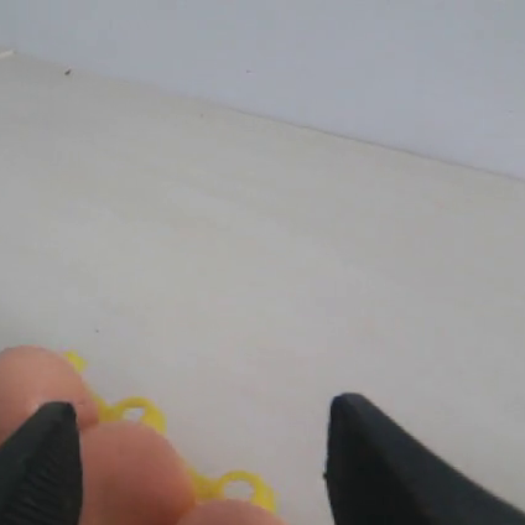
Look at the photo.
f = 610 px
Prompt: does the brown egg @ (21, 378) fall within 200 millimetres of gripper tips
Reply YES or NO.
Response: YES

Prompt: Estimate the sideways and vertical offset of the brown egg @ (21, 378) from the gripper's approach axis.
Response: 57 millimetres to the left and 27 millimetres down

